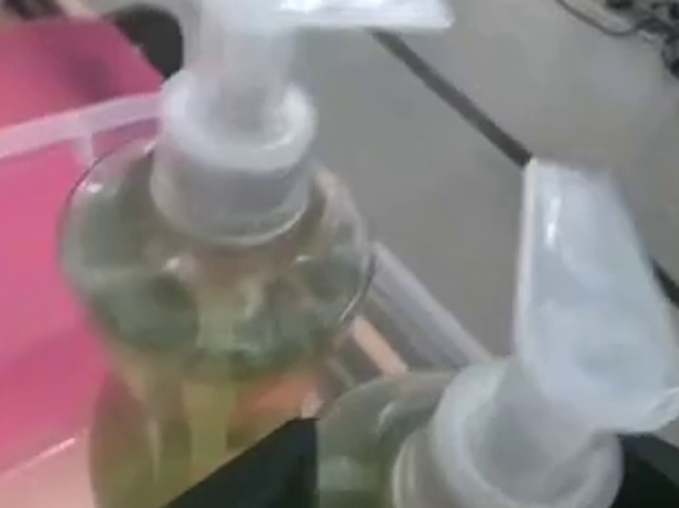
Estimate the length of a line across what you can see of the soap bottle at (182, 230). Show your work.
Actual size ≈ 5.6 cm
Edges: (74, 197), (366, 288)
Size in pixels = √((366 - 74)² + (288 - 197)²) = 306 px
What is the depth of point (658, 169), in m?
2.031
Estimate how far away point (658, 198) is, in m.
1.948
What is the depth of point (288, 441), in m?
0.095
